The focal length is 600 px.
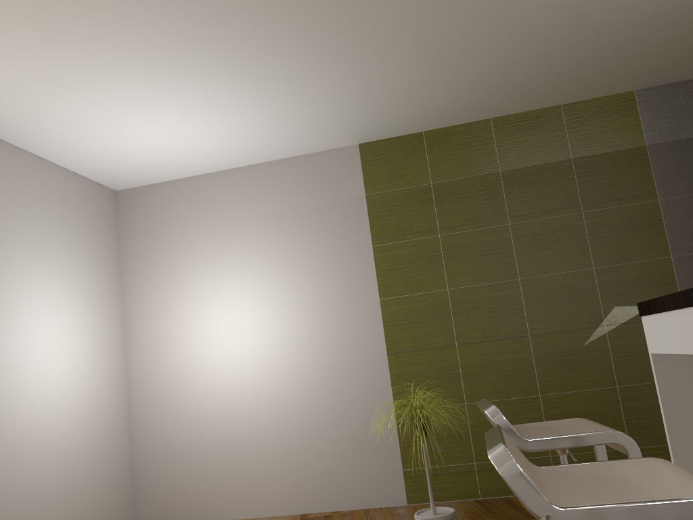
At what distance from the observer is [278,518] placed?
14.5ft

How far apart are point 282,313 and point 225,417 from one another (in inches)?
36.4

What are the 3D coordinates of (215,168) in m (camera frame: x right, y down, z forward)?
(-1.08, -0.75, 4.94)

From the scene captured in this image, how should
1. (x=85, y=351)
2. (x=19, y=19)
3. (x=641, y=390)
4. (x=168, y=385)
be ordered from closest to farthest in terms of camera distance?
(x=19, y=19)
(x=641, y=390)
(x=85, y=351)
(x=168, y=385)

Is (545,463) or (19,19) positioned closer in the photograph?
(19,19)

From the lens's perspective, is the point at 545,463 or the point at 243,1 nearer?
the point at 243,1

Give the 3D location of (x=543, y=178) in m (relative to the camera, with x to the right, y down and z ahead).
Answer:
(1.47, -0.61, 4.46)

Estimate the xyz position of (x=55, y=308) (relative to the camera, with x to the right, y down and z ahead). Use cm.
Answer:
(-202, 34, 416)

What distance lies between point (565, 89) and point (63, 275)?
3814mm

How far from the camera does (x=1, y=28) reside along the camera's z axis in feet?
9.08

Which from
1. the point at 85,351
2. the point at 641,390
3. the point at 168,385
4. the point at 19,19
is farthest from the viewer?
the point at 168,385

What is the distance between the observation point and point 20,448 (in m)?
3.65

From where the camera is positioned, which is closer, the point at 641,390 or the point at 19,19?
the point at 19,19

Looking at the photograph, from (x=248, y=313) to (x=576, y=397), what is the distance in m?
2.52

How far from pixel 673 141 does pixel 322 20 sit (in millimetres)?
2809

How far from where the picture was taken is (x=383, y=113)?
426cm

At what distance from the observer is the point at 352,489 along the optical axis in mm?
4412

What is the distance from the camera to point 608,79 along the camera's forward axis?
4171mm

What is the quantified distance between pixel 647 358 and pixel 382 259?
78.1 inches

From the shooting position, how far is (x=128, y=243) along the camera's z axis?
5.07 meters

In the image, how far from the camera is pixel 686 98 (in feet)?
14.2

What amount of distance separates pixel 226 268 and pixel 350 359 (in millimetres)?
1258

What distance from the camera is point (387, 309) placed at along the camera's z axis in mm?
4552
